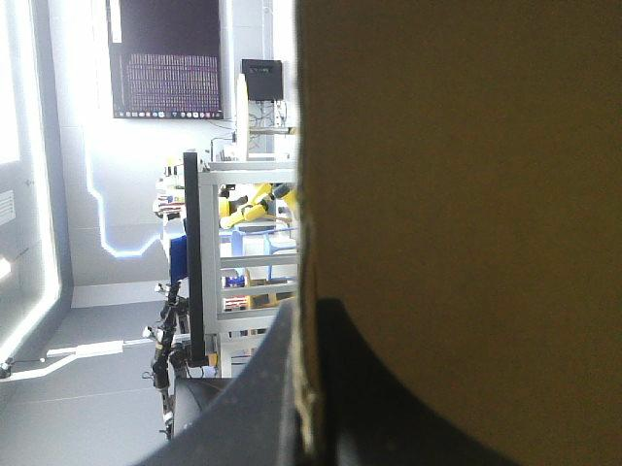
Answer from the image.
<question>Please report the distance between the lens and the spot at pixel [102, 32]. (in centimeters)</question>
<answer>Approximately 440.0 centimeters.</answer>
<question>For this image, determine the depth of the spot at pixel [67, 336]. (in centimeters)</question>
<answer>Approximately 434.5 centimeters.</answer>
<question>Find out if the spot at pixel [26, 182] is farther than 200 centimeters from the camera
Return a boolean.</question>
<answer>True</answer>
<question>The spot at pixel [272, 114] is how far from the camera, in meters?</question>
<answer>Approximately 4.580 meters.</answer>
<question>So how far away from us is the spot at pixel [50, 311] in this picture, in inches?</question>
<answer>Approximately 172.4 inches.</answer>
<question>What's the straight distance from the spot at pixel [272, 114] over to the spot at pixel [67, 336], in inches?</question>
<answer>Approximately 108.2 inches.</answer>
